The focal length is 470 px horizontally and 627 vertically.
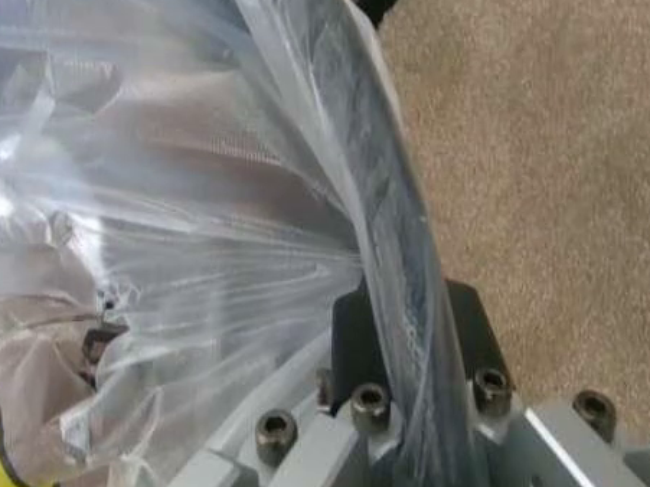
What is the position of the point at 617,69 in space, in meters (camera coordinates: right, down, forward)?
(0.245, -0.109, 0.384)

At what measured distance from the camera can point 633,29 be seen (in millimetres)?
382

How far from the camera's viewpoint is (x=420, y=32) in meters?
0.509

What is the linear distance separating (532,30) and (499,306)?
197mm

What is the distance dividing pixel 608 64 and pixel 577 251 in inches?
4.87

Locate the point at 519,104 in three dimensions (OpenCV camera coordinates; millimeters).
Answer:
(181, -97, 431)

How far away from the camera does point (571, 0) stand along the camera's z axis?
0.418 m

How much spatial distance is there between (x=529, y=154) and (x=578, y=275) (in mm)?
94

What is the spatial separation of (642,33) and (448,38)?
17.5cm

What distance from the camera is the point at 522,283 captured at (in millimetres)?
400

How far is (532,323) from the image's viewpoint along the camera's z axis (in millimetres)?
388

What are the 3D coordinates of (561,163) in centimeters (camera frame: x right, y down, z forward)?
(20.5, -5.2, 39.8)

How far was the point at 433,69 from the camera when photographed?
1.615ft

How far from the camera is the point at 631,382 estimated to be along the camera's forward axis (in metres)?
0.336

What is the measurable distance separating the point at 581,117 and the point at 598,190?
0.052 metres

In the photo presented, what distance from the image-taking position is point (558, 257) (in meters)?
0.386

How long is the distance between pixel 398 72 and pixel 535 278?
0.227m

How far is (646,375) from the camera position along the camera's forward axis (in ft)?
1.087
